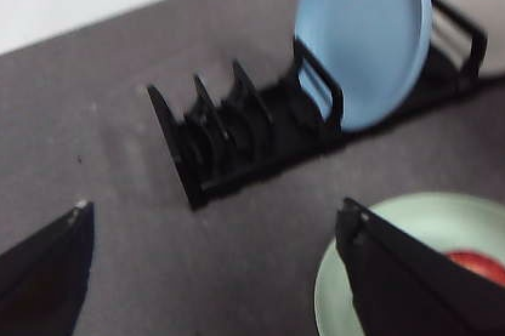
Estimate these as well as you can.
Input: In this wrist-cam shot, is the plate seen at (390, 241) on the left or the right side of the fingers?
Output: Right.
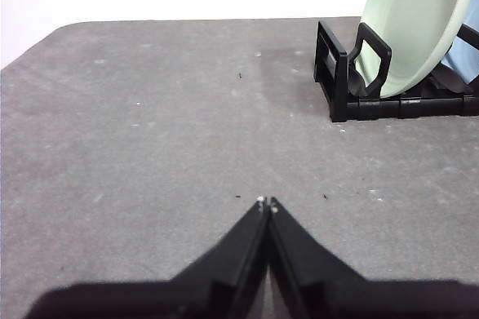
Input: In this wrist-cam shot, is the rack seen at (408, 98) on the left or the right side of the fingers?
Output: Right.
